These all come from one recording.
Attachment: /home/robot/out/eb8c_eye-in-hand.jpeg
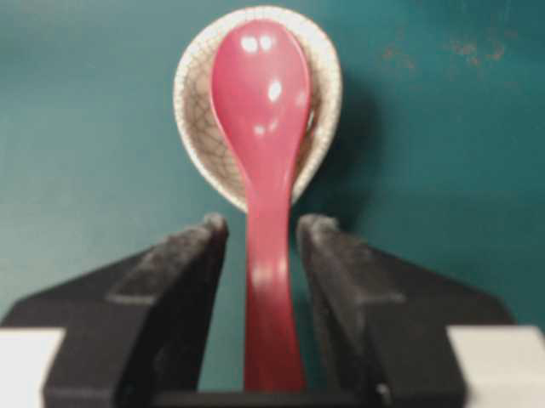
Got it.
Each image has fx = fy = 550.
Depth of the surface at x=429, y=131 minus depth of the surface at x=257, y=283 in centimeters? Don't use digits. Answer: Five centimetres.
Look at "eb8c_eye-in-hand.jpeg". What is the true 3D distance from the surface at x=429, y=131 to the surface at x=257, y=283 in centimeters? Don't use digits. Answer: Ten centimetres.
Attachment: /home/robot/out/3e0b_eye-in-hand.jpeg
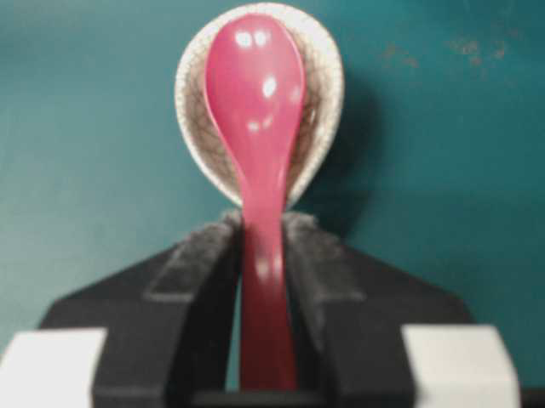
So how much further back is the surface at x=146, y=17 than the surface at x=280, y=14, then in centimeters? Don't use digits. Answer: Six centimetres.
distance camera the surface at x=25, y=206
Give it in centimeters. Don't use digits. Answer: Twenty-five centimetres.
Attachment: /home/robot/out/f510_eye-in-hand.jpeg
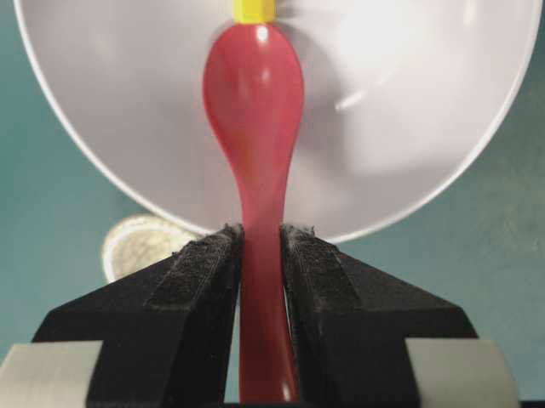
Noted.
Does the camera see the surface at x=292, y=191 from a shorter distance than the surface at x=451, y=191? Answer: Yes.
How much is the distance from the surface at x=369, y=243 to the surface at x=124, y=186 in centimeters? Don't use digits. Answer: Twelve centimetres.
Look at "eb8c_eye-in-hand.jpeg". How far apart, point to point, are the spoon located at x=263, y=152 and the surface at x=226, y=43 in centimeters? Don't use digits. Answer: Five centimetres.
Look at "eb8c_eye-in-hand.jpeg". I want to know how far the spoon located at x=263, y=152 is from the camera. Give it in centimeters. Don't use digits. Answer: Twenty centimetres.
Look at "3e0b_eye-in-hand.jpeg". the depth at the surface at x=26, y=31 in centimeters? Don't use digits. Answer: Twenty-nine centimetres.
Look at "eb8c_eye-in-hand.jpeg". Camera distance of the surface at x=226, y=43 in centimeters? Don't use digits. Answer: Twenty-two centimetres.
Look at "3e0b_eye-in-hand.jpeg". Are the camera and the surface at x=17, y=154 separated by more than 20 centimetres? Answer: Yes.
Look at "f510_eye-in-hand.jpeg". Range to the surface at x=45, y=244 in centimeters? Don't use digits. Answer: Thirty-three centimetres.
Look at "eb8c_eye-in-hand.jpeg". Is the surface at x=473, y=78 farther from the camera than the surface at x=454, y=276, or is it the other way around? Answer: The surface at x=473, y=78.
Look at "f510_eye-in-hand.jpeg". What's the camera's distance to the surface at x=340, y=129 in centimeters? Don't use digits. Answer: Twenty centimetres.
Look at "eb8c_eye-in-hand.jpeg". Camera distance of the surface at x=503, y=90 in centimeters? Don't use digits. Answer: Twenty-three centimetres.
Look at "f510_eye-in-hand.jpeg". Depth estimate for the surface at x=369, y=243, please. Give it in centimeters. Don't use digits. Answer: Twenty-seven centimetres.
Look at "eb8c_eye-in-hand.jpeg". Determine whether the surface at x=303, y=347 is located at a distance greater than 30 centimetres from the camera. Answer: No.
